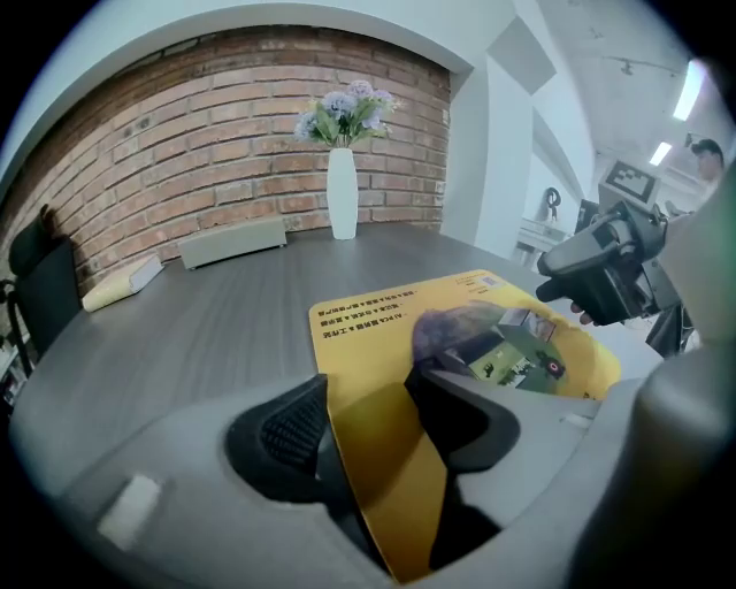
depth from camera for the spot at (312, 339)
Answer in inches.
5.8 inches
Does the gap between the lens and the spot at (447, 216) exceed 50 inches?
no
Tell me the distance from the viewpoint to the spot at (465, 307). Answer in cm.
18.4 centimetres
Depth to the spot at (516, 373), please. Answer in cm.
10.7 centimetres
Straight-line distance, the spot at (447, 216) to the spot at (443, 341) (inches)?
29.0 inches
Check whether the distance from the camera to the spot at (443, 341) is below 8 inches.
yes
